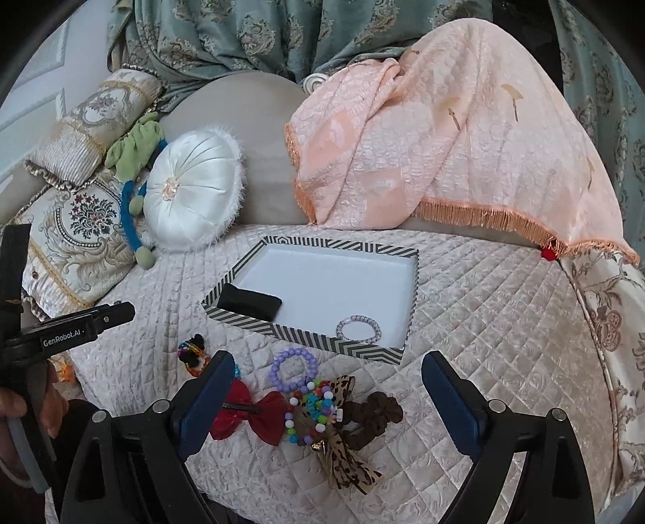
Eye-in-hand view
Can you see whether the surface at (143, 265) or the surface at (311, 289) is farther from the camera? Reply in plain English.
The surface at (143, 265), it's more distant.

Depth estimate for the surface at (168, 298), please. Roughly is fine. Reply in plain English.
The surface at (168, 298) sits about 47 cm away.

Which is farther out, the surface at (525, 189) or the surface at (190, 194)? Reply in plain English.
The surface at (190, 194).

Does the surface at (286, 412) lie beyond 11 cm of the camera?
Yes.

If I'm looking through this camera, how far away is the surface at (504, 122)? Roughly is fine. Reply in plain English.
It's roughly 35 cm from the lens.

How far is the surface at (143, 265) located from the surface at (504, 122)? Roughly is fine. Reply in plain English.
They're about 101 cm apart.

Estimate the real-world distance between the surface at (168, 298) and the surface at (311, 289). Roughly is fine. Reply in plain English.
Looks like 32 cm.

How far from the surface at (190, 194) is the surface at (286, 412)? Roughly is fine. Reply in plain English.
About 59 cm apart.

